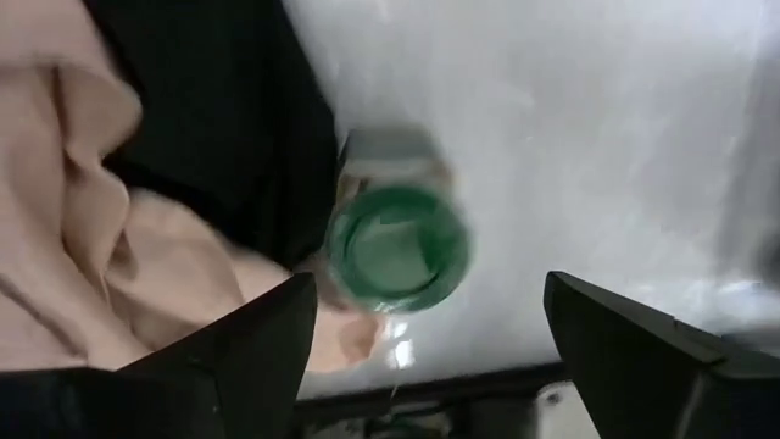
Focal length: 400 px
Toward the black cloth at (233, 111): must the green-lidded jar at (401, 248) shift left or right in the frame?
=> left
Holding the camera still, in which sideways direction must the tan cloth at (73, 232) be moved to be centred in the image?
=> right
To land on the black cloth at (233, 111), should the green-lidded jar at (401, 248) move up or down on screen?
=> up
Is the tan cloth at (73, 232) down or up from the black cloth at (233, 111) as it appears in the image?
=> down
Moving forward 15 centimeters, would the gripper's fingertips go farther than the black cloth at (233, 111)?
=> yes
